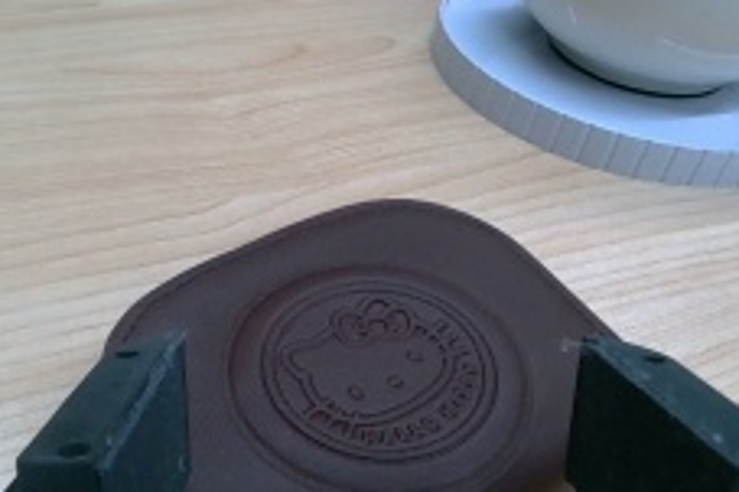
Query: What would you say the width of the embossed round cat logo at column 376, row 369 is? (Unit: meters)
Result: About 0.048 meters.
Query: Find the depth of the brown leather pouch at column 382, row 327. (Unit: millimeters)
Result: About 153 millimeters.
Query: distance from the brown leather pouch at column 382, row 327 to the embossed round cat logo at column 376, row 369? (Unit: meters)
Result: About 0.012 meters.
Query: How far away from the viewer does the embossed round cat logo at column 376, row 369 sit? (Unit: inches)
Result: About 5.7 inches.
